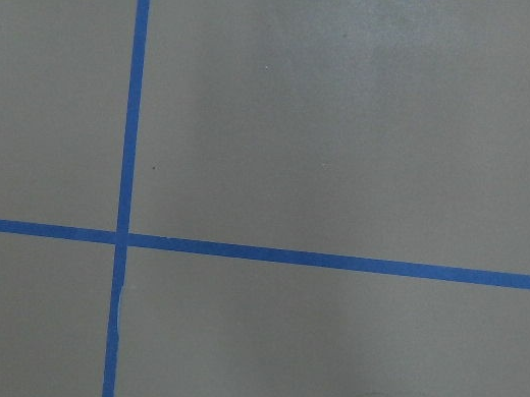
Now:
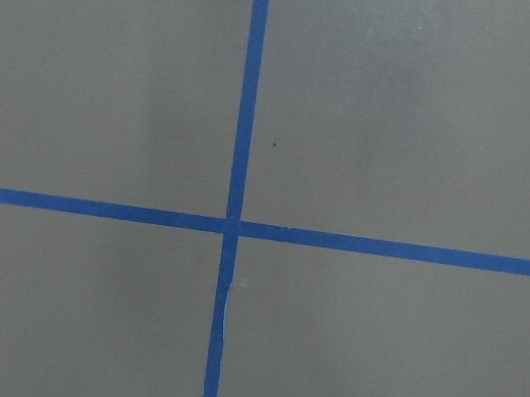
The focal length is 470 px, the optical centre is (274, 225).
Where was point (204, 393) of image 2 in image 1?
[104, 382]
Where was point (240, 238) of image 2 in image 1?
[129, 248]
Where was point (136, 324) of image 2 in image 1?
[46, 324]
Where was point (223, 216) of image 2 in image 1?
[113, 229]
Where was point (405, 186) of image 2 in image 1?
[263, 199]
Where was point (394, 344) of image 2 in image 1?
[261, 336]
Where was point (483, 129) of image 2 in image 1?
[325, 148]
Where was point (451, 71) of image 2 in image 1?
[295, 100]
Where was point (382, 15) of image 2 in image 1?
[237, 56]
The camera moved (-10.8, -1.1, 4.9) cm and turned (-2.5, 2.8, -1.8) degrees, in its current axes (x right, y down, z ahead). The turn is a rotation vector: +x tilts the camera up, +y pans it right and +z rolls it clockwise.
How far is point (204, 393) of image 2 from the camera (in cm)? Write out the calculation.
Match in image 1: (104, 382)
Lens distortion: small
Without the rotation = (104, 382) rotated by (2.5, -2.8, 1.8) degrees = (75, 357)
Disparity in x = 75 - 204 = -129 px
Pixels from centre = 75 - 274 = -199 px
Depth = (focal length * move right - pixels from centre * move ahead) / disparity = (470 * (-10.8) - (-199) * 4.9) / (-129) = (-5076 - (-975.1)) / (-129) = -4100.9 / (-129) = 31.8 cm
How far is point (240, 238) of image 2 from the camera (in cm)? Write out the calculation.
Match in image 1: (129, 248)
Lens distortion: small
Without the rotation = (129, 248) rotated by (2.5, -2.8, 1.8) degrees = (103, 223)
Disparity in x = 103 - 240 = -137 px
Pixels from centre = 103 - 274 = -171 px
Depth = (focal length * move right - pixels from centre * move ahead) / disparity = (470 * (-10.8) - (-171) * 4.9) / (-137) = (-5076 - (-837.9)) / (-137) = -4238.1 / (-137) = 30.9 cm
